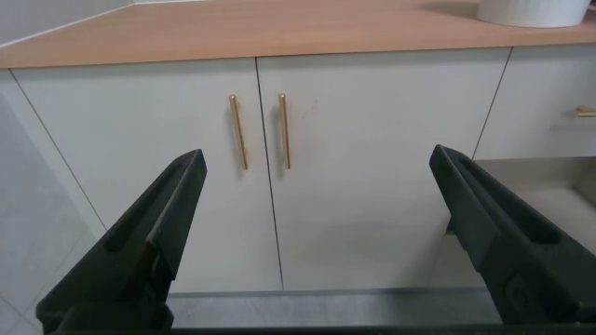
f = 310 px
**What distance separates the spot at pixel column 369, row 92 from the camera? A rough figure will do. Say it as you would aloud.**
Fifty centimetres.

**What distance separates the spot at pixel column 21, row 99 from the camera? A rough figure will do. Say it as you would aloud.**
Fifty centimetres.

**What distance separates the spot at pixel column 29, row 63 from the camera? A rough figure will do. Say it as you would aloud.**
Forty-six centimetres.

